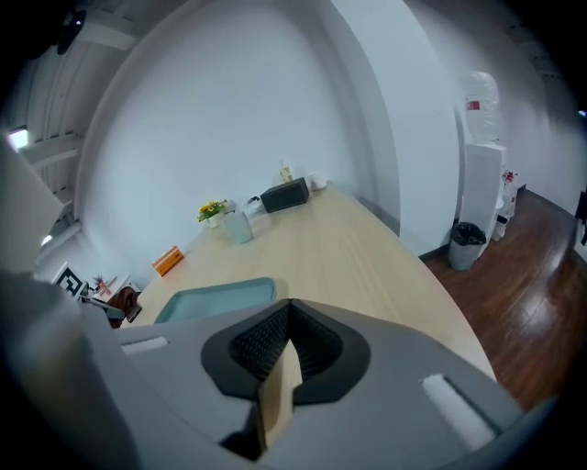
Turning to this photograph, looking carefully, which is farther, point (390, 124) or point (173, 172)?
point (173, 172)

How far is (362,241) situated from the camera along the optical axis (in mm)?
266

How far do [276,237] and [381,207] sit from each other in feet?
2.75

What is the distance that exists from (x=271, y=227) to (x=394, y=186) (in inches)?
28.27

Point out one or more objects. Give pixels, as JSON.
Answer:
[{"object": "black bin", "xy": [467, 247]}]

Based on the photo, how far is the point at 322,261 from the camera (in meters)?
0.27

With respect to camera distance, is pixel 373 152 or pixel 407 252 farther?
pixel 373 152

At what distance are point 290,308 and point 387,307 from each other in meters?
0.14

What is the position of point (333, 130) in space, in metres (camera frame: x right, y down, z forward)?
(0.248, -0.624, 0.723)

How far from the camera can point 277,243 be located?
0.39 meters

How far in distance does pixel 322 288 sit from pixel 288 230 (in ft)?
0.82

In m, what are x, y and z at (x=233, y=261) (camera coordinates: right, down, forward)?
(-0.179, 0.087, 0.392)

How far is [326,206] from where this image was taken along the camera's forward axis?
1.633 ft

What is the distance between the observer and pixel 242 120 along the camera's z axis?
70.7cm

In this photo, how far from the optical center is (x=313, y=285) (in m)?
0.22

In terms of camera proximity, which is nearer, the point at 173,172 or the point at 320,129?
the point at 320,129

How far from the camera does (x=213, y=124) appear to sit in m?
0.71

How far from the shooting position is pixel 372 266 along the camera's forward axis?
0.21 metres
